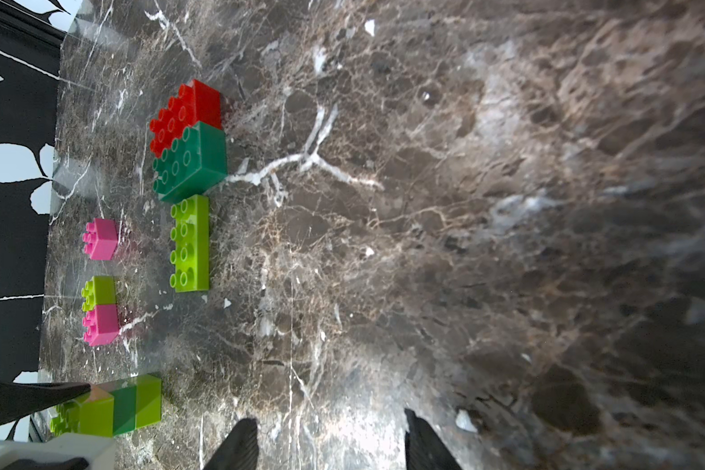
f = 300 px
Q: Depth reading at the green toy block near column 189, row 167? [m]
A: 0.201
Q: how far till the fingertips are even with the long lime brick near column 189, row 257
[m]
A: 0.127
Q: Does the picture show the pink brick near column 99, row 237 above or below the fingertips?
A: above
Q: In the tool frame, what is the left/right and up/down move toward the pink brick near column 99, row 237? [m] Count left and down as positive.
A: (+0.251, +0.040)
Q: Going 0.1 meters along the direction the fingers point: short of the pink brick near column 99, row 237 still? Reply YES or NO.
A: YES
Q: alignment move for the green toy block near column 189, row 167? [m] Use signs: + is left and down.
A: (+0.094, -0.048)
